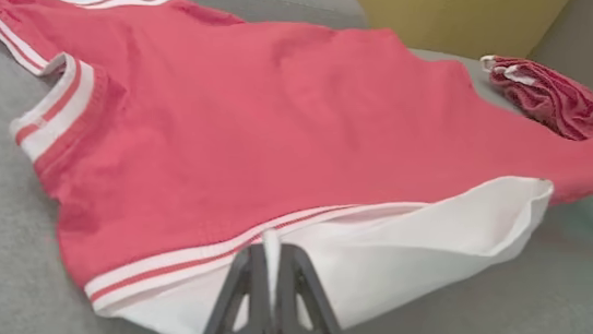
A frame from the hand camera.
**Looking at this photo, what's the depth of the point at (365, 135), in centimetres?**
34.3 cm.

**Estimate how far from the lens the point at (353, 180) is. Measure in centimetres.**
28.8 cm.

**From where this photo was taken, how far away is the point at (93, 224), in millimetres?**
193 mm.

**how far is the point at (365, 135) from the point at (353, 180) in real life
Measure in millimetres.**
63 mm.

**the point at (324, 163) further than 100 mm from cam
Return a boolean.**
True

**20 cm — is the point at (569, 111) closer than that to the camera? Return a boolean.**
False

